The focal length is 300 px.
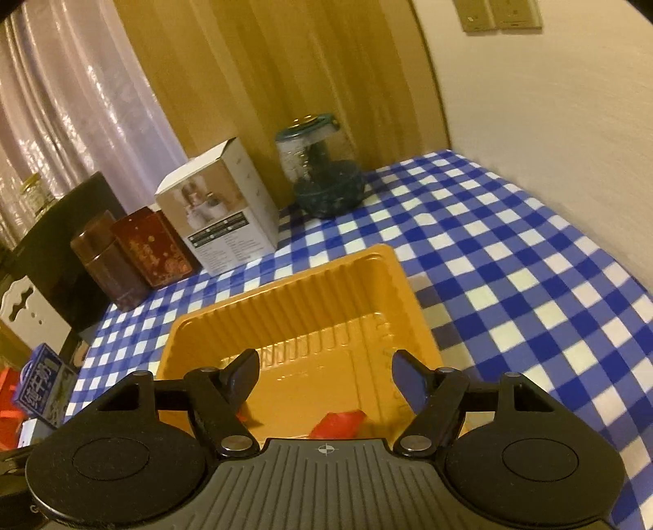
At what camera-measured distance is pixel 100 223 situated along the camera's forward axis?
457 millimetres

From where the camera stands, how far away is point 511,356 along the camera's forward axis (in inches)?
8.94

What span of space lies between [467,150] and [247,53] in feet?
1.469

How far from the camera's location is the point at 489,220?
0.365 metres

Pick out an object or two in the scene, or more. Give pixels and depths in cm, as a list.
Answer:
- red snack (338, 424): 20.0 cm

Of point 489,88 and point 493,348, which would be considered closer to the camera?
point 493,348

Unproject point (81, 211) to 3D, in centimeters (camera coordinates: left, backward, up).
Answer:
(68.5, -63.5, 19.7)

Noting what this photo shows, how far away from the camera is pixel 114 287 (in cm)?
50.1

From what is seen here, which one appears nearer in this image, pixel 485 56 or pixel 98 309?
pixel 485 56

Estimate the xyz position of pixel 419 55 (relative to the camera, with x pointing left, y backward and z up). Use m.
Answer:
(-0.178, -0.444, 0.433)

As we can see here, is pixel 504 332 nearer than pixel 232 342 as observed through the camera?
Yes

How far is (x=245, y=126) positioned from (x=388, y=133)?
275 mm

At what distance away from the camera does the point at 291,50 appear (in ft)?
1.369

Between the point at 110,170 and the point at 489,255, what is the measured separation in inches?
64.08

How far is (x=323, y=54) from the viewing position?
1.410 ft

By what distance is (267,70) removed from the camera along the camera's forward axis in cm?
43.3

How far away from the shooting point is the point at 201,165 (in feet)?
1.301

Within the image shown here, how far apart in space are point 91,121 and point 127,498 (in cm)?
167.5
